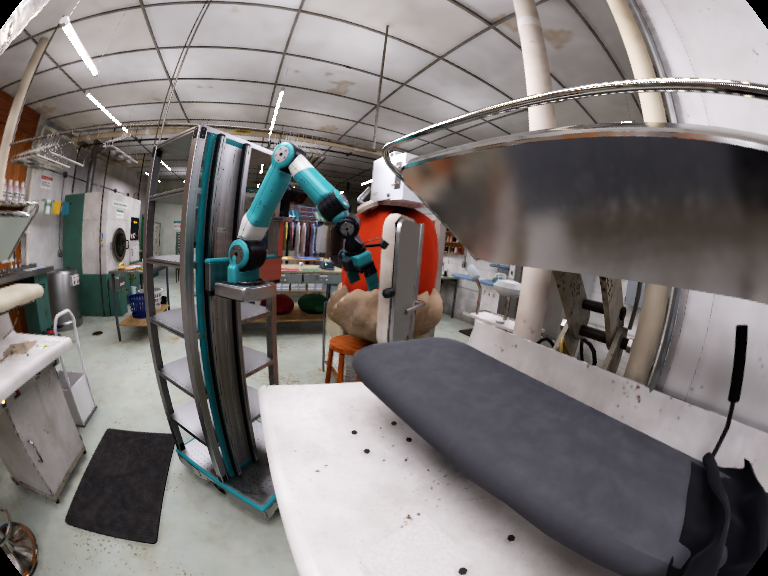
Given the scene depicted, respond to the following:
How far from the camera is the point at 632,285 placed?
87.07 inches

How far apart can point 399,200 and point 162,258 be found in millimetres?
1050

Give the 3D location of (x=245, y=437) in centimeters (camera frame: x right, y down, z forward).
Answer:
(-67.6, 73.0, 111.1)

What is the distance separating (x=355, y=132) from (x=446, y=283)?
3248 millimetres

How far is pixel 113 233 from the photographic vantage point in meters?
2.894

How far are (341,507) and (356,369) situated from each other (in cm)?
33.4

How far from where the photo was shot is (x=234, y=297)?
81.2cm

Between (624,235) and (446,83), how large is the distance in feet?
8.679

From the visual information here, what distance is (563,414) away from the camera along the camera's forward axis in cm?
40.9

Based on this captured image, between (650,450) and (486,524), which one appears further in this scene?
(486,524)

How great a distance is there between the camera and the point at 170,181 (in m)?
6.472

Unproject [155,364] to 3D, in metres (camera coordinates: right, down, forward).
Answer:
(-1.060, 0.355, 0.955)

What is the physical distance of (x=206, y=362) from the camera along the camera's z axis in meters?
0.892

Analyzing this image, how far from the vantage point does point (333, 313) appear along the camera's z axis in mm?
1411

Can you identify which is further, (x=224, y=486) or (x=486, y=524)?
(x=224, y=486)

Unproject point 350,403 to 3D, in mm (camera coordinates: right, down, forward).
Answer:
(-104, 357, 808)

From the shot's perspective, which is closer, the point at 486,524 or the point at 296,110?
the point at 486,524

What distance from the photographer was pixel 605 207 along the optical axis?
1.185 feet

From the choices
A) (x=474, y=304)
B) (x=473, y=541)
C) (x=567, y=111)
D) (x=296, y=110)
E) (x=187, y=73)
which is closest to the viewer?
(x=473, y=541)

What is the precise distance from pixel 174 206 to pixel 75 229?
4.985m

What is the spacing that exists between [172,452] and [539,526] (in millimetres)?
1862

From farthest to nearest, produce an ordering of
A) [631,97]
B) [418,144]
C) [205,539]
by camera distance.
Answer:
[418,144] → [631,97] → [205,539]

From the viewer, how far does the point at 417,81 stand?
7.295 ft
